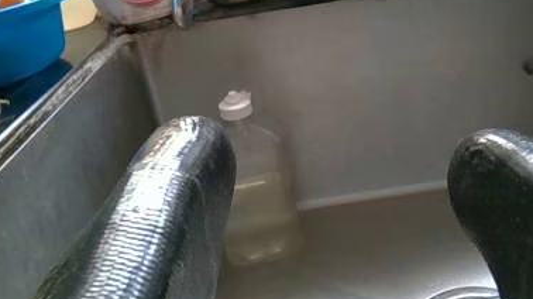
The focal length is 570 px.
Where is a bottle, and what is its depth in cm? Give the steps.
Location: (255, 188)
Opposite edges: (256, 122), (262, 261)
Size in the image = √((262 - 256)² + (261 - 122)²) = 139 px
Actual size ≈ 13.6 cm
Depth = focal length · actual size / size in the image = 570 · 13.6 / 139 = 55.8 cm
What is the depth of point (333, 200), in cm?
61.3
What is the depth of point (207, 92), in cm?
56.5
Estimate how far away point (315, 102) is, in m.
0.572
